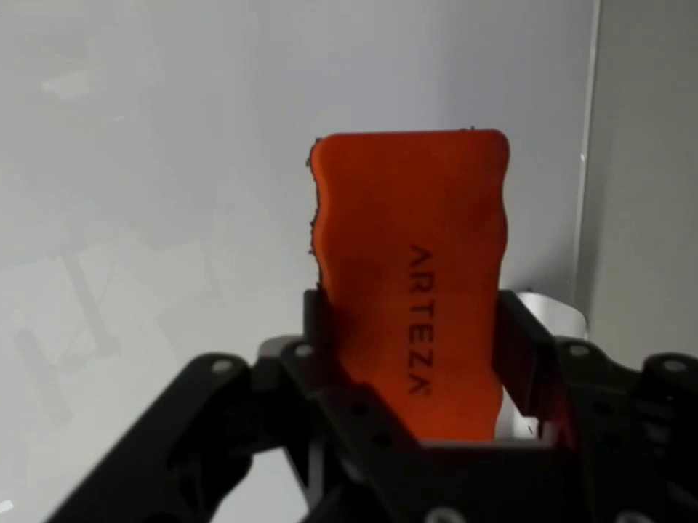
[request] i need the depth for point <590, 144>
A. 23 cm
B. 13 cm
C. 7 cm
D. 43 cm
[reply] D. 43 cm
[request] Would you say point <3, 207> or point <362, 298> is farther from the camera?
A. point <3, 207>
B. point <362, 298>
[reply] A. point <3, 207>
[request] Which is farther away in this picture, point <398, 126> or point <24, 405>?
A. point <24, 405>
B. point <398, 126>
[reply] B. point <398, 126>
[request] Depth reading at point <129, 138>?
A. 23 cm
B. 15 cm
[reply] A. 23 cm
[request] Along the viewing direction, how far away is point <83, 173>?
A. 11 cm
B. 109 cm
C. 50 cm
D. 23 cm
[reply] D. 23 cm
